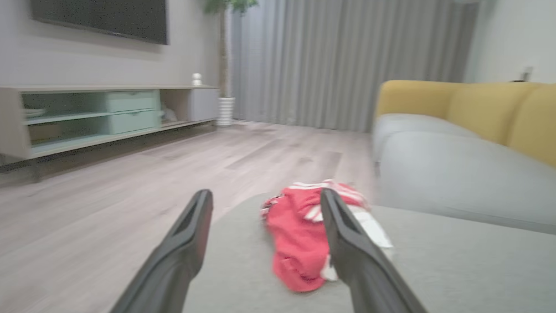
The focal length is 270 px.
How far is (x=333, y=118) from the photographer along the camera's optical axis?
3.81m

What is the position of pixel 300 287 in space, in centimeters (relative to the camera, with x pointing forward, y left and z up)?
(27.1, -2.4, -13.5)

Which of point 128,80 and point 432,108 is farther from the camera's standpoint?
point 432,108

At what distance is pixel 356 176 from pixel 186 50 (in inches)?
91.46

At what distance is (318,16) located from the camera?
359.4 cm

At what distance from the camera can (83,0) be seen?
176.5cm

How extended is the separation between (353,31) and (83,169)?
3297 millimetres

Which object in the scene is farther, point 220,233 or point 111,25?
point 111,25

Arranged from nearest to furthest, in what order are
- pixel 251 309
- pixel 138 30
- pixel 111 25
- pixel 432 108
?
pixel 251 309 < pixel 111 25 < pixel 138 30 < pixel 432 108

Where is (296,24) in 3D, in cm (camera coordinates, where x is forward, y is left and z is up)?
(369.0, -24.0, 173.3)

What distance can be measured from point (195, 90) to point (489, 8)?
3037 millimetres

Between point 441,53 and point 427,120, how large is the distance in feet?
5.60

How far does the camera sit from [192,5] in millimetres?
2999

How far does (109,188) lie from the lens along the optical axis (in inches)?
56.11

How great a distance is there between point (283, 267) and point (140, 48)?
8.830ft

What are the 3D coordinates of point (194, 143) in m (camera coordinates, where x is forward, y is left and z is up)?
(2.481, 0.772, 0.117)

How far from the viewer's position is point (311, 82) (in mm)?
3790

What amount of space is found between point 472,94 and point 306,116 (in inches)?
83.56

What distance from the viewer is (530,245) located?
37.1 cm

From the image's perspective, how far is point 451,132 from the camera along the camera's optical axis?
5.420 feet

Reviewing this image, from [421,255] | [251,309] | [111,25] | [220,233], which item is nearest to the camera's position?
[251,309]

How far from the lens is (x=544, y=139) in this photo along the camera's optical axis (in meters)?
1.16

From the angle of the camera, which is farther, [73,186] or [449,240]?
[73,186]
